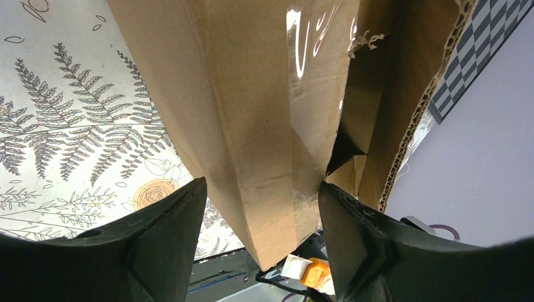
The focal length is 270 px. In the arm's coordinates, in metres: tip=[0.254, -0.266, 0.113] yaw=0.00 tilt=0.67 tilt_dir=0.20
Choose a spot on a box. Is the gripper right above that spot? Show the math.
Box: pixel (242, 60)
Going straight down, the gripper lands at: (264, 187)
Offset right in the image ≈ -0.018 m
Offset up in the image ≈ 0.082 m
Image right, in the arm's axes = (cos(yaw), sin(yaw)) = (cos(0.00), sin(0.00)) = (1.000, 0.000)
Image up, in the arm's axes = (-sin(yaw), cos(yaw)) = (0.000, 1.000)
Move = offset right × image right + offset up × image up = -0.018 × (1.000, 0.000) + 0.082 × (0.000, 1.000) = (-0.018, 0.082) m
Goal = tip + move = (0.254, -0.266) + (-0.018, 0.082) = (0.236, -0.184) m
Distance to move = √((-0.018)² + 0.082²) = 0.084 m
Lined up (within 0.02 m)? 0.084 ≥ 0.02, so no
